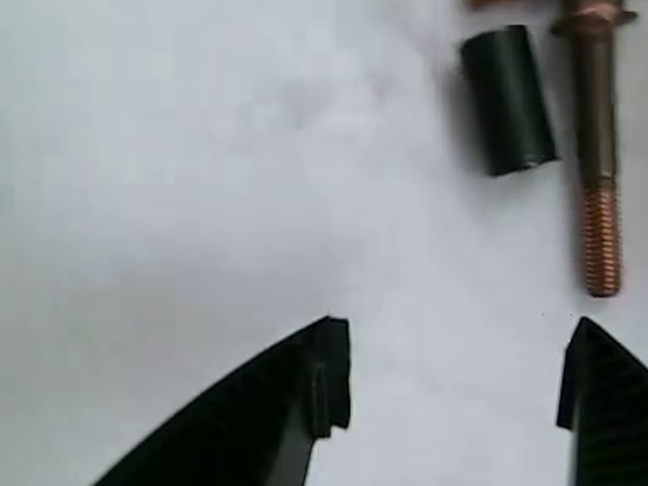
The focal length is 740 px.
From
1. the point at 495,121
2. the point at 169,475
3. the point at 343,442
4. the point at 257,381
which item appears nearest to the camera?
the point at 169,475

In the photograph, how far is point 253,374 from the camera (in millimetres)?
118

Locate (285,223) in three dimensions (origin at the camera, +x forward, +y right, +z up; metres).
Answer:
(0.201, -0.010, 0.005)

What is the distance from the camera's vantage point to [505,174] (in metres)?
0.178

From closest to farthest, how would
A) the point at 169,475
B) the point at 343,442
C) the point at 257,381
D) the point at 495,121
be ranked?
1. the point at 169,475
2. the point at 257,381
3. the point at 495,121
4. the point at 343,442

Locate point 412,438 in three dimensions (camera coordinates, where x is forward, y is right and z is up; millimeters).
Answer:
(196, 23, -52)

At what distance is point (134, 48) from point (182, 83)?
0.055 feet

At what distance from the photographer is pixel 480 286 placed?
7.47 inches

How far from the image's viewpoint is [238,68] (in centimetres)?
20.2

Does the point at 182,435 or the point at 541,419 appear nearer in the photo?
the point at 182,435

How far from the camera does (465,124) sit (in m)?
0.189

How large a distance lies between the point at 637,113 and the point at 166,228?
0.416ft

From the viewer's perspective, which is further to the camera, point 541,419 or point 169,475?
point 541,419

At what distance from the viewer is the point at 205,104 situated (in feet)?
0.670

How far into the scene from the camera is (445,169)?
190mm

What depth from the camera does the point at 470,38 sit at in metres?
0.176

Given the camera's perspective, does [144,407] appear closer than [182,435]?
No

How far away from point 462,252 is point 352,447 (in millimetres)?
60

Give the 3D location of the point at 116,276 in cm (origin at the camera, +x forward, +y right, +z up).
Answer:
(21.2, -5.7, -0.9)

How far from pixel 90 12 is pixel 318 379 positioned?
0.139 m

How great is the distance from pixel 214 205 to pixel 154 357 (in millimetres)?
45

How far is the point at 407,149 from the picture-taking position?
0.192 metres

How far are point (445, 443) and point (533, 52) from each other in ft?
0.335
